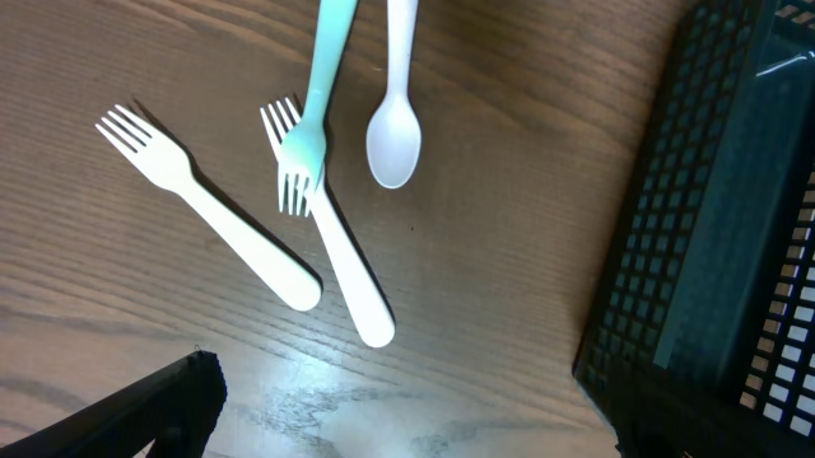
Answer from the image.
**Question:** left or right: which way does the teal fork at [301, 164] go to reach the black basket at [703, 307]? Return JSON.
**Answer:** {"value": "right"}

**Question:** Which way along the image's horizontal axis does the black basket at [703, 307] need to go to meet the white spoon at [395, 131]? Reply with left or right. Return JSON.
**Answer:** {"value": "left"}

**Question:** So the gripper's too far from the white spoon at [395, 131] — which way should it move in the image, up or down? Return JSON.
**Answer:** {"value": "up"}

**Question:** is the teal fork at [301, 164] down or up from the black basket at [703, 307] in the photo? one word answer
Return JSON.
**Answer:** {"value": "up"}

